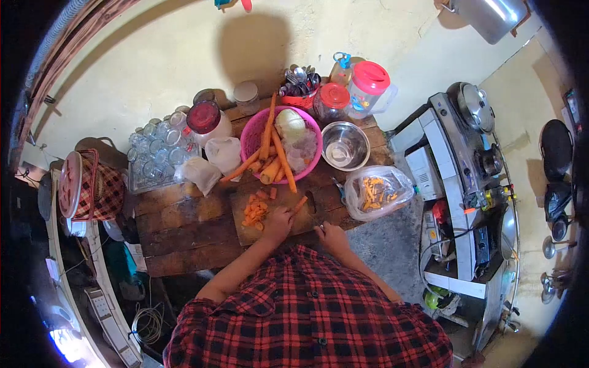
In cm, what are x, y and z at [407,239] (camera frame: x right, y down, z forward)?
(98.2, 54.5, 144.6)

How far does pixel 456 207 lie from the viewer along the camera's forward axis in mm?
972

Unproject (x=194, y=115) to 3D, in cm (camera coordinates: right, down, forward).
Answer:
(-30.3, -18.8, 47.1)

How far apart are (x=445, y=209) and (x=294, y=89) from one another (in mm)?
1513

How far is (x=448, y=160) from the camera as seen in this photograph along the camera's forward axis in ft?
3.285

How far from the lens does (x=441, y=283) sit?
3.793 feet

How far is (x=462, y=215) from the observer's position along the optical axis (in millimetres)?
924

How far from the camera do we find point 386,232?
1443mm

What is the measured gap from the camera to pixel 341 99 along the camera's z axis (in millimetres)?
589

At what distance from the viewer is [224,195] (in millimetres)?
611

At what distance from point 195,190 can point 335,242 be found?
509 mm

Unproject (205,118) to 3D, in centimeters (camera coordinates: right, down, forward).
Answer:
(-26.6, -17.4, 47.5)

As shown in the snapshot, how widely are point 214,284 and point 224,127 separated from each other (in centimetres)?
46.1

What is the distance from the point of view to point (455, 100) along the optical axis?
906 mm

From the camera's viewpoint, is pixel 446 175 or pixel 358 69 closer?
pixel 358 69

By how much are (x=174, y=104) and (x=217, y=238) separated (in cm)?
54.3

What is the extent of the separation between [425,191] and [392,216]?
0.432 metres

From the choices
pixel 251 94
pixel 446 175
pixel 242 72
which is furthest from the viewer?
pixel 446 175

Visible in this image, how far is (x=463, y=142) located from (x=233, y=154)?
1371mm

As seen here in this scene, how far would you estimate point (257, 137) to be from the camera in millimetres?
657

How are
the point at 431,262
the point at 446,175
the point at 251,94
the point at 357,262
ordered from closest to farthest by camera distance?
the point at 357,262, the point at 251,94, the point at 446,175, the point at 431,262

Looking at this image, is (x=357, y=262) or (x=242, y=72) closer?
(x=357, y=262)

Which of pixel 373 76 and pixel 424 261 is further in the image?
pixel 424 261
